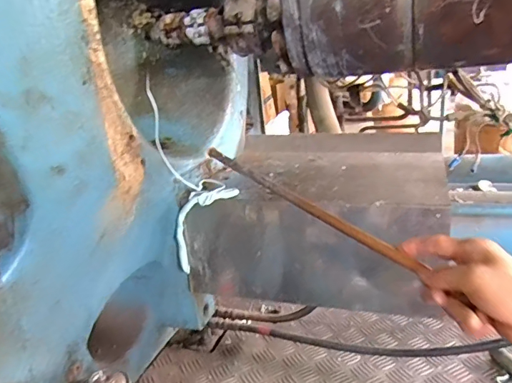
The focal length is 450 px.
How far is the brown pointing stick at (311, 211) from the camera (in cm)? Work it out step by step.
Endpoints: (208, 152), (427, 272)
Actual size: about 28.8 cm
Apparent size = sqrt((427 - 208)^2 + (272 - 152)^2) = 250 px
Depth = focal length * actual size / apparent size = 450 * 28.8 / 250 = 51.8 cm
